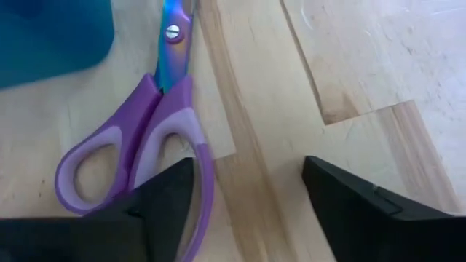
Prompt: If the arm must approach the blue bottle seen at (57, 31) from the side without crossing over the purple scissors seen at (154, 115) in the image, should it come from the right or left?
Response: left

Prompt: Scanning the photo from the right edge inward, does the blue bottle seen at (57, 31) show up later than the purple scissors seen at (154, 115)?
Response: yes

